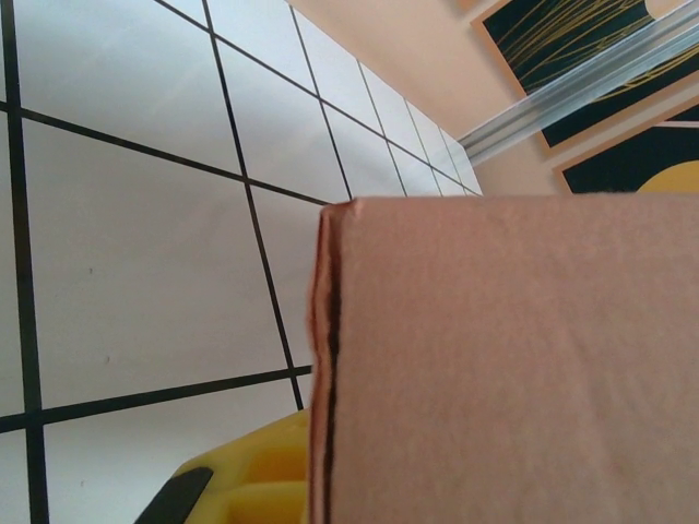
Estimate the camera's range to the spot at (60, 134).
roughly 15.1cm
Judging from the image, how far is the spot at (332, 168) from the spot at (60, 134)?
roughly 17.8cm
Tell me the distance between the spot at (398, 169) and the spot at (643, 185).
roughly 41.2cm
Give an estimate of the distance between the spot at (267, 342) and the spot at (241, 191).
roughly 7.8cm
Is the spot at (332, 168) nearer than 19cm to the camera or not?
no
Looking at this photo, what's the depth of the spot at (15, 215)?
roughly 12.9cm
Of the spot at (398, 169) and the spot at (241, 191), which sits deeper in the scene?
the spot at (398, 169)
